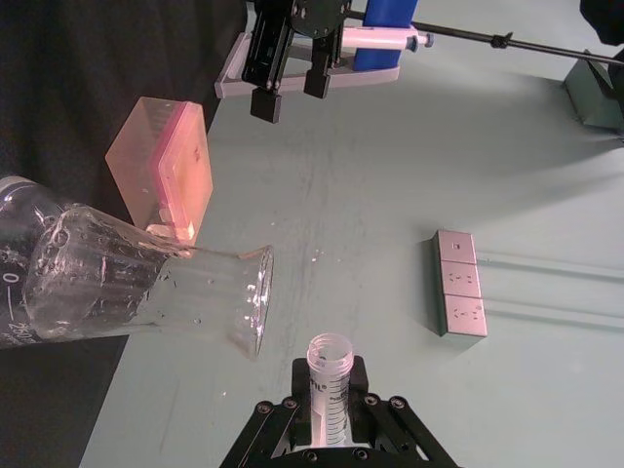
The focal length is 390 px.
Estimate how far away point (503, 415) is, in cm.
72.8
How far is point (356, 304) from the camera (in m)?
0.821
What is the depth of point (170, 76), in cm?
39.7
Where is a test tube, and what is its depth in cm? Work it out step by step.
Location: (330, 351)
Endpoints: (310, 390), (347, 390)
Size in pixels = 347 - 310 = 37 px
Actual size ≈ 1.4 cm
Depth = focal length * actual size / size in pixels = 390 * 1.4 / 37 = 14.8 cm
